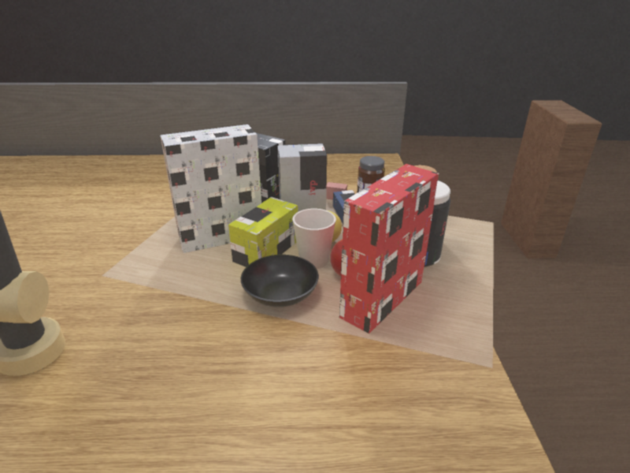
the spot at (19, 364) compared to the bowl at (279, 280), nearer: the spot at (19, 364)
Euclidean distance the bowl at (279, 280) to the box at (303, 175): 21.9 cm
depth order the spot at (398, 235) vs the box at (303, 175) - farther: the box at (303, 175)
